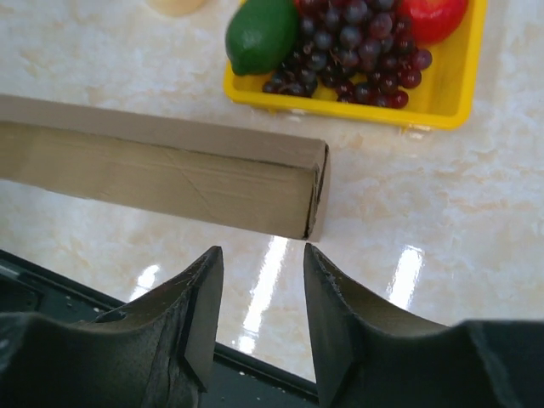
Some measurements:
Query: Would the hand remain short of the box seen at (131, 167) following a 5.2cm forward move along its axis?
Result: Yes.
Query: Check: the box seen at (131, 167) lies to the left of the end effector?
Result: Yes.
